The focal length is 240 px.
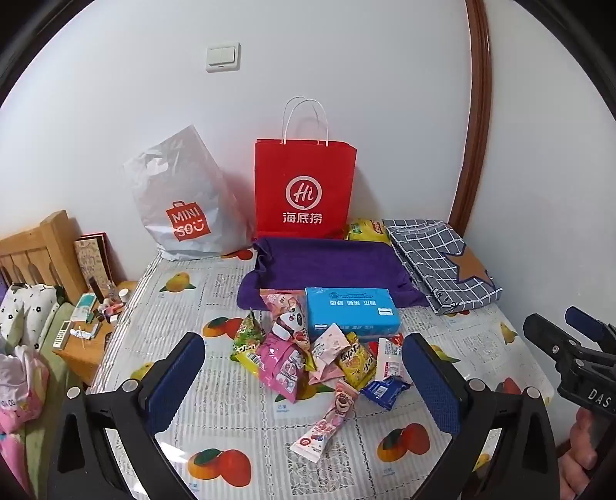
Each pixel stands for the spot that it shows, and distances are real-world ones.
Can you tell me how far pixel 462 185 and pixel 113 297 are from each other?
126.0 centimetres

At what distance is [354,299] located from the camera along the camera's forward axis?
387mm

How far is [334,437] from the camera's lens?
0.818 ft

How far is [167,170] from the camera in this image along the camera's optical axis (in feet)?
1.244

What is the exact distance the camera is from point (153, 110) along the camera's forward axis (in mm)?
444

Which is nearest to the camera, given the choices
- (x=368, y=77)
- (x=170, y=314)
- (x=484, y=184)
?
(x=170, y=314)

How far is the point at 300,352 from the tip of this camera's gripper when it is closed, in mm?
207

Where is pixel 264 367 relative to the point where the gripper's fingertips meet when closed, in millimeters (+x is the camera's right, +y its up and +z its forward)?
(-53, -100, 167)

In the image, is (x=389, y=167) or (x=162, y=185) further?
(x=389, y=167)

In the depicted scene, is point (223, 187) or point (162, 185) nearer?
point (162, 185)

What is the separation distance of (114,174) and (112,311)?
43.4 cm

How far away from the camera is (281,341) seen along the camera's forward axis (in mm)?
309

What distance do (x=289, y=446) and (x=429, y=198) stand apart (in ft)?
2.624

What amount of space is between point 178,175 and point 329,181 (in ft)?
1.087

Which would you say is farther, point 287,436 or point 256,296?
point 256,296

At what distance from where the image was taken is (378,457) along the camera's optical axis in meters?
0.221

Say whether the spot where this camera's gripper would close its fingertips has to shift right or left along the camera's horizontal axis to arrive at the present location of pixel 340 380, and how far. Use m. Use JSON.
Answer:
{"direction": "right", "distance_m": 0.051}

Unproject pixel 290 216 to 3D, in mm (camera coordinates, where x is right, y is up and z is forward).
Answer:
(-34, 124, 569)

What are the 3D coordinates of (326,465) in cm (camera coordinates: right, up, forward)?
(2.8, -24.5, 21.6)

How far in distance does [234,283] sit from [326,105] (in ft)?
1.668

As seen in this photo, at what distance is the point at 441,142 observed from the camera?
59.5 centimetres

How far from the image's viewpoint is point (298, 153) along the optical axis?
47.6 centimetres

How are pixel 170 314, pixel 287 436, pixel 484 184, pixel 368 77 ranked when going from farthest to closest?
pixel 484 184, pixel 368 77, pixel 170 314, pixel 287 436

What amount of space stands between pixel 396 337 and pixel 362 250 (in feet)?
0.942

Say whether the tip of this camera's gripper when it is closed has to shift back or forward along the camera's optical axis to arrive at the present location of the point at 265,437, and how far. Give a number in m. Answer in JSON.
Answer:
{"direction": "forward", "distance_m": 0.113}

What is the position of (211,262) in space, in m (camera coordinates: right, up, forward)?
(-0.226, 0.012, 0.549)

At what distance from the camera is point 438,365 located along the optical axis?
7.4 cm
